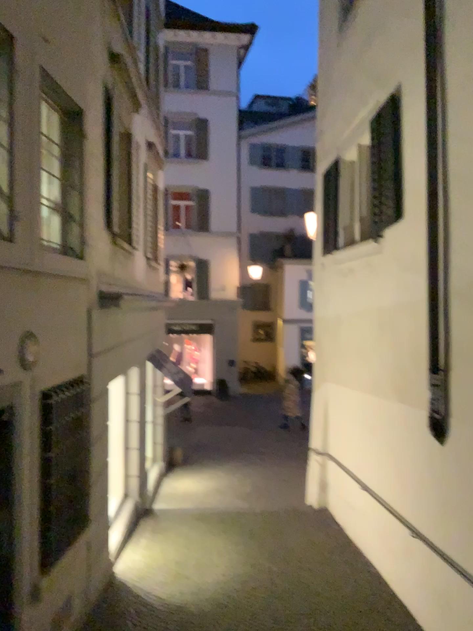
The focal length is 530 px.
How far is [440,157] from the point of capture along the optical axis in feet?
14.4

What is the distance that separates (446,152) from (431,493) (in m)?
2.96

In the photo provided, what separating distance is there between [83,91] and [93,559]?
425 centimetres

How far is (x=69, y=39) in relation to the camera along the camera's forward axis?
435cm

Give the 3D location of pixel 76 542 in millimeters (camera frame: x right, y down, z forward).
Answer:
(-1326, 1947, 4379)

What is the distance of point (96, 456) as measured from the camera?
15.7ft

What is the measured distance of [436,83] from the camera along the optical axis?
443cm

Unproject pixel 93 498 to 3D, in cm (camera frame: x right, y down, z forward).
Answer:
(-128, 171, 475)

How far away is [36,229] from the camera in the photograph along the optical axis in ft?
12.1

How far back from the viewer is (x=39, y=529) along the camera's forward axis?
3777mm

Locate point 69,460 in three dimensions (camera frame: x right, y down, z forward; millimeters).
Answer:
(-1339, 1224, 4223)

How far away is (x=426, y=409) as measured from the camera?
4641mm

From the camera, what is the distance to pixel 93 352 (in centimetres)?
489

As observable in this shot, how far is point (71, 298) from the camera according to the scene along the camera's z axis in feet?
14.3

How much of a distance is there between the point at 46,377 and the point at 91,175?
2.03 m
